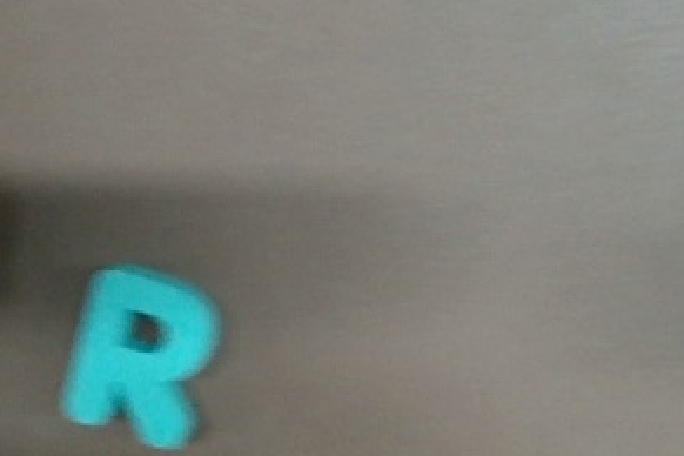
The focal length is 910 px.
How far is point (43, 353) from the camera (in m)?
0.194
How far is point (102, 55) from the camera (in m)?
0.185
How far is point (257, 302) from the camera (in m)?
0.188
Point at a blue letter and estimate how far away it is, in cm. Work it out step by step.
Location: (125, 367)
Edges: (76, 337), (198, 372)
Apparent span = √((198 − 76)² + (372 − 337)²) = 127 px
Physical span ≈ 2.6 cm
Distance = focal length × physical span / apparent span = 910 × 2.6 / 127 = 18.6 cm
